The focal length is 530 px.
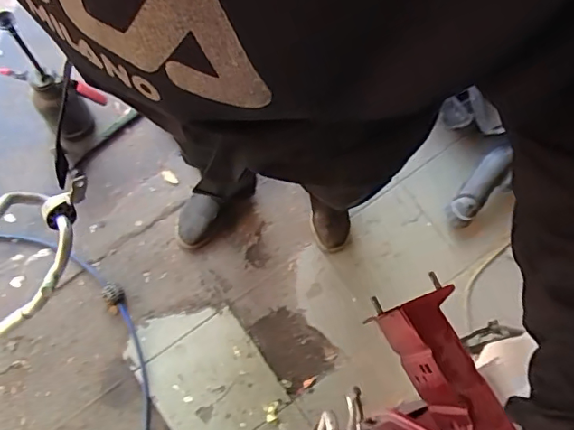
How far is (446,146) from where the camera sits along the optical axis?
1.510 meters

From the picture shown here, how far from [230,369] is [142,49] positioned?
1.215m

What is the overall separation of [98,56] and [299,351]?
47.21 inches

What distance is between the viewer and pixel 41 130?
4.893ft

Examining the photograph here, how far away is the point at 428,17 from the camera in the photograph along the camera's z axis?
294 millimetres

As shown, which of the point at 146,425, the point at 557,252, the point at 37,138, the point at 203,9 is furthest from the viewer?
the point at 37,138

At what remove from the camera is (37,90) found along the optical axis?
1.263 metres

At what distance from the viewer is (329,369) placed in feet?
4.628

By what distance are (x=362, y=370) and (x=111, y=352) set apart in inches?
26.53

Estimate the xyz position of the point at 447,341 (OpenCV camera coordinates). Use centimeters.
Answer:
(18.4, 14.7, 62.2)

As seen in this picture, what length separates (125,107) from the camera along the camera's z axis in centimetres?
149.7

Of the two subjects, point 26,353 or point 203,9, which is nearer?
point 203,9

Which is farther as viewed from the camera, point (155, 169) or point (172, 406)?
point (155, 169)

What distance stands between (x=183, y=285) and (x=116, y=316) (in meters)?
0.199

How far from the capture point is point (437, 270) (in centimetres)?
146.4

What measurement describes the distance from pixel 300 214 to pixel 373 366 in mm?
456

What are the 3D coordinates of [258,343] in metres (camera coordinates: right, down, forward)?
(-0.079, 0.347, 1.406)

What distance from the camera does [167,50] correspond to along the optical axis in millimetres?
265

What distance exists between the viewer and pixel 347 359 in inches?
56.08

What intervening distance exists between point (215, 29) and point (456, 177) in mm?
1347

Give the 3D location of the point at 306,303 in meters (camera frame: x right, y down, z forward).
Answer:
(0.053, 0.242, 1.448)

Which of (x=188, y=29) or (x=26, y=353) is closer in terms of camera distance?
(x=188, y=29)

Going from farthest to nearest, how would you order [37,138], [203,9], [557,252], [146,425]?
[37,138]
[146,425]
[557,252]
[203,9]
